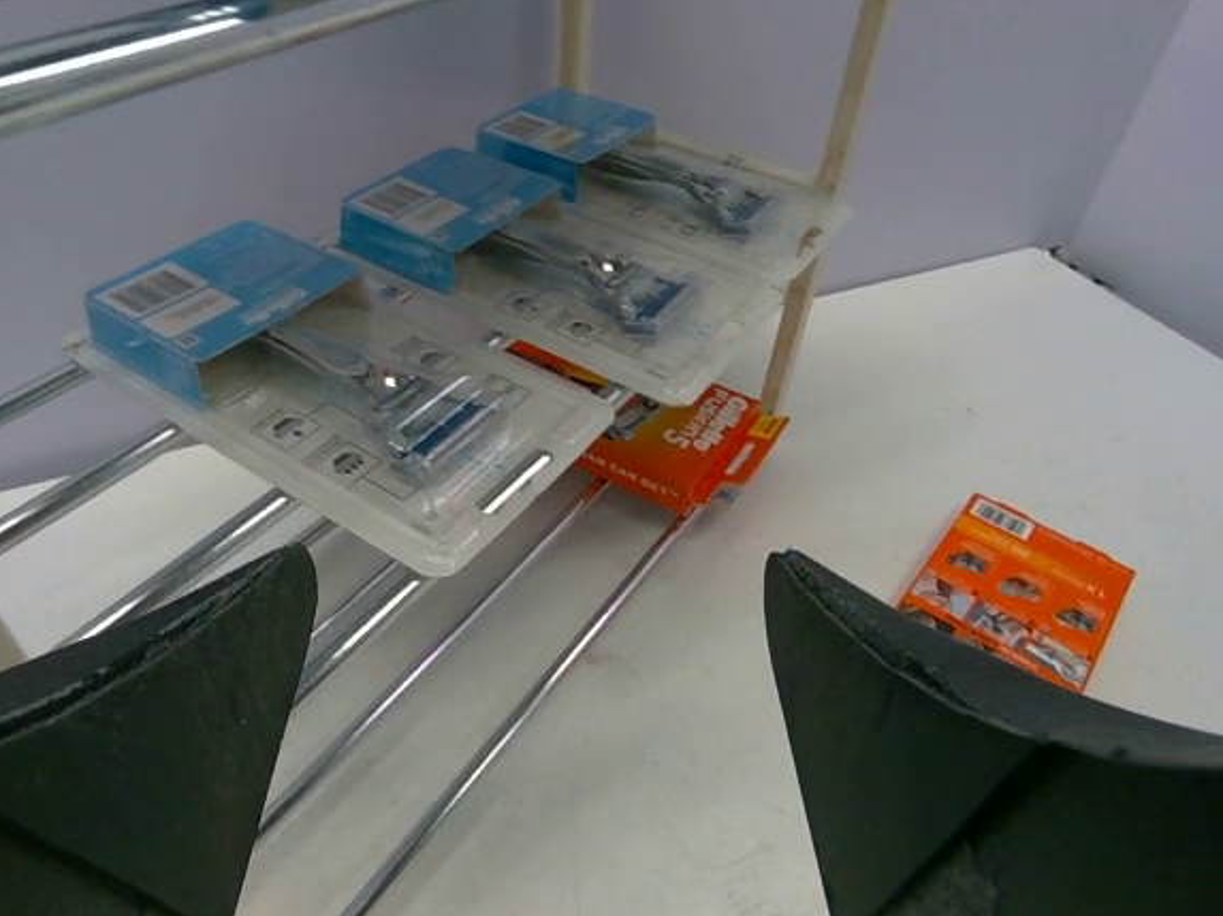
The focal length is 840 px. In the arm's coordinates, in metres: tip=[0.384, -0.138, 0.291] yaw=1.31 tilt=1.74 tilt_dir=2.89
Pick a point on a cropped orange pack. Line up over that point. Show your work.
Cropped orange pack: pixel (686, 458)
Spot straight below the gripper: below the image
Offset right in the image ~ 0.080 m
Offset up in the image ~ 0.282 m
Image right, in the arm's axes = (cos(yaw), sin(yaw)) = (cos(1.31), sin(1.31)) = (0.258, 0.966)
Image up, in the arm's axes = (-sin(yaw), cos(yaw)) = (-0.966, 0.258)
Move = offset right * image right + offset up * image up = 0.080 * (0.258, 0.966) + 0.282 * (-0.966, 0.258) = (-0.252, 0.150) m
Goal = tip + move = (0.384, -0.138) + (-0.252, 0.150) = (0.132, 0.012) m
Distance to move = sqrt((-0.252)**2 + 0.150**2) = 0.293 m
Already lined up (within 0.02 m)? 0.293 >= 0.02, so no
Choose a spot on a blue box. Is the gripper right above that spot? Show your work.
Blue box: pixel (193, 304)
Spot straight below the gripper: below the image
Offset right in the image ~ -0.135 m
Offset up in the image ~ 0.170 m
Image right, in the arm's axes = (cos(yaw), sin(yaw)) = (cos(1.31), sin(1.31)) = (0.258, 0.966)
Image up, in the arm's axes = (-sin(yaw), cos(yaw)) = (-0.966, 0.258)
Move = offset right * image right + offset up * image up = -0.135 * (0.258, 0.966) + 0.170 * (-0.966, 0.258) = (-0.199, -0.087) m
Goal = tip + move = (0.384, -0.138) + (-0.199, -0.087) = (0.185, -0.225) m
Distance to move = sqrt((-0.199)**2 + (-0.087)**2) = 0.217 m
Lined up (within 0.02 m)? 0.217 >= 0.02, so no
